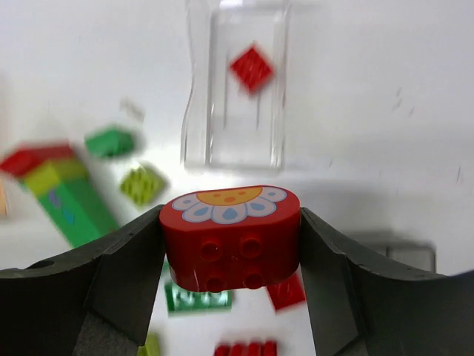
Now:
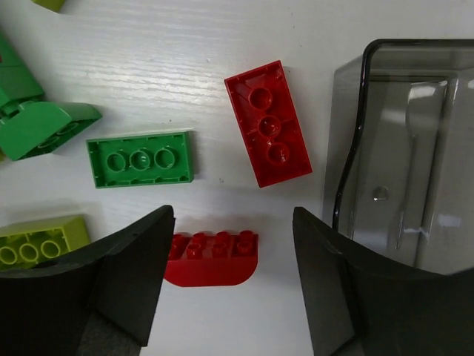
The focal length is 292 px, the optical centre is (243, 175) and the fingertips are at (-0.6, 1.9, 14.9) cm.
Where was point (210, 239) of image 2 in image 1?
[244, 349]
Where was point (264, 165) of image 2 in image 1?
[278, 298]
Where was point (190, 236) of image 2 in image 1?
[230, 347]
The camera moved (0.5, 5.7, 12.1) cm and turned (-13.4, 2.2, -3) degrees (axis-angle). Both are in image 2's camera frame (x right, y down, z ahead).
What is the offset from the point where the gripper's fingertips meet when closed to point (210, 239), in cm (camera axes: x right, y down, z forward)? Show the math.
Same point in image 1: (244, 349)
Lens distortion: small, but the shift is too small to rely on once the turn is undone
Depth by eye ~ 20.0 cm
Right of the camera = (x - centre x) * depth / focal length = (210 - 243) * 20.0 / 292 = -2.3 cm
Down from the camera = (y - centre y) * depth / focal length = (239 - 175) * 20.0 / 292 = 4.4 cm
From the fingertips = (right, down, depth) - fingertips = (-2.3, 4.4, 20.0) - (-0.6, 1.9, 14.9) = (-1.7, 2.5, 5.1) cm
Would the fingertips close on that exact spot? no
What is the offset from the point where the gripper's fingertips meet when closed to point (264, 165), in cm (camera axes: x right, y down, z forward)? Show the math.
Same point in image 1: (278, 298)
Lens distortion: small
Corrected for the turn = (278, 298) rotated by (13.4, -2.2, 3) degrees = (260, 225)
Disparity in y = 225 - 165 = 60 px
Pixels from centre = 225 - 175 = 50 px
Depth = (focal length * move down - pixels from centre * move ahead) / disparity = (292 * 5.7 - 50 * 12.1) / 60 = (1664.4 - 605) / 60 = 1059.4 / 60 = 17.7 cm
Right of the camera = (x - centre x) * depth / focal length = (264 - 243) * 17.7 / 292 = 1.3 cm
Down from the camera = (y - centre y) * depth / focal length = (165 - 175) * 17.7 / 292 = -0.6 cm
From the fingertips = (right, down, depth) - fingertips = (1.3, -0.6, 17.7) - (-0.6, 1.9, 14.9) = (1.9, -2.5, 2.8) cm
Would the fingertips close on that exact spot? no
